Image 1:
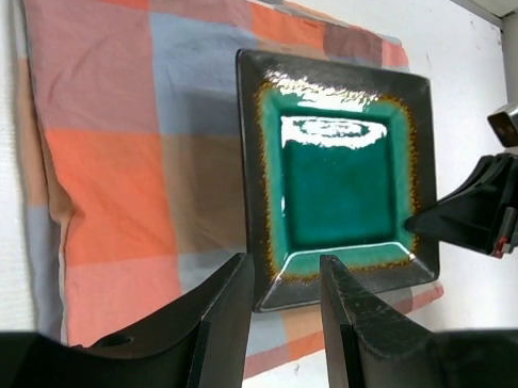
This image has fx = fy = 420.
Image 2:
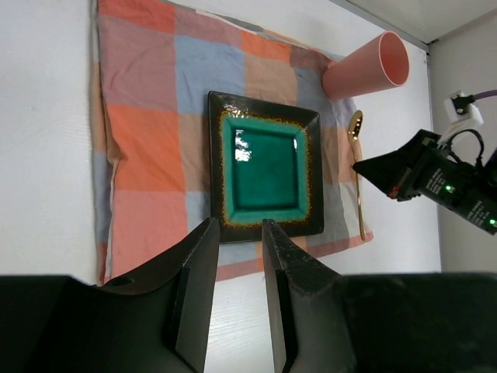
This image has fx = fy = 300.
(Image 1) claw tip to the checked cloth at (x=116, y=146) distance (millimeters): 229
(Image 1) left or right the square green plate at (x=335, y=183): right
